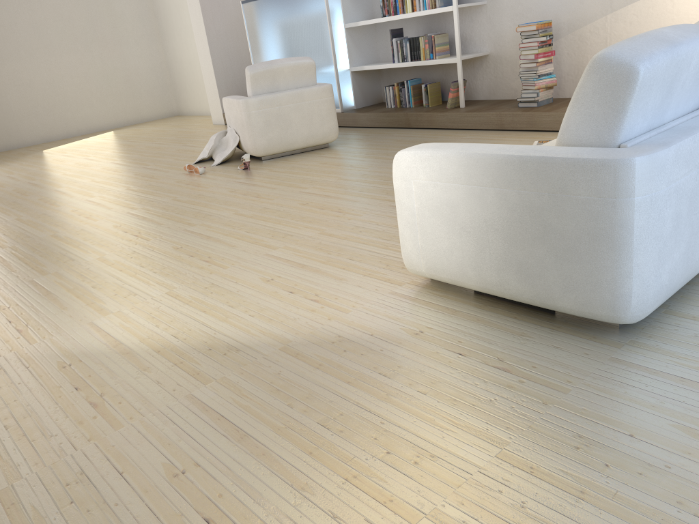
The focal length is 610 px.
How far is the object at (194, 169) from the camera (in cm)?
550.7
